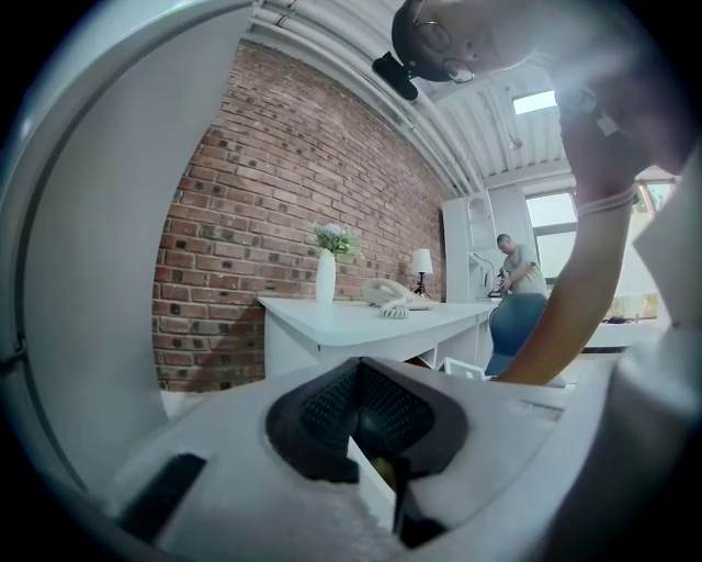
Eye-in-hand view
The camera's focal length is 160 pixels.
Question: i need the depth for the surface at 310,315
I need it in inches. Digits only.
Answer: 9.8

Question: i need the depth for the surface at 357,367
I need it in inches. Digits only.
Answer: 4.0

Question: i need the depth for the surface at 476,225
I need it in inches. Digits only.
Answer: 57.5

